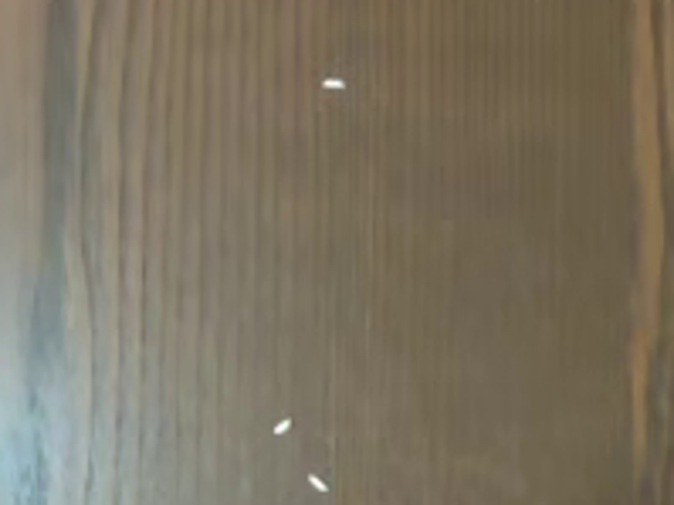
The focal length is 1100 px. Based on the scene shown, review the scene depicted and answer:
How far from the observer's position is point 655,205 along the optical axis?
0.38 m

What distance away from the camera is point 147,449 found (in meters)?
0.36

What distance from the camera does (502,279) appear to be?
0.38 meters

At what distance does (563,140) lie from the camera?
1.261 feet

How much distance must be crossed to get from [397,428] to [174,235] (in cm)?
9.6

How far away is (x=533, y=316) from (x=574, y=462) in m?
0.05

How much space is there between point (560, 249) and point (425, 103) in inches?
2.66

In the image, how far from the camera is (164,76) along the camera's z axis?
0.38 m

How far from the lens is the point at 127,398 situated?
0.36 meters

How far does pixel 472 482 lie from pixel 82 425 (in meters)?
0.13

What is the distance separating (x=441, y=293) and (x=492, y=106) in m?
0.07

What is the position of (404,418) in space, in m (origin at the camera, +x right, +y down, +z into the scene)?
(0.023, 0.056, 0.366)

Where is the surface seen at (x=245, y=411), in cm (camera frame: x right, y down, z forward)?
(-2.9, 5.2, 36.3)

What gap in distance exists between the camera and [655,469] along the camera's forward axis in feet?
1.21

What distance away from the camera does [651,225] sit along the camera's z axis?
38.2 centimetres

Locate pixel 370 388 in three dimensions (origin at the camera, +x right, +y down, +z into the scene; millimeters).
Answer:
(12, 45, 367)

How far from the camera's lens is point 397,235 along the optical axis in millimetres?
376
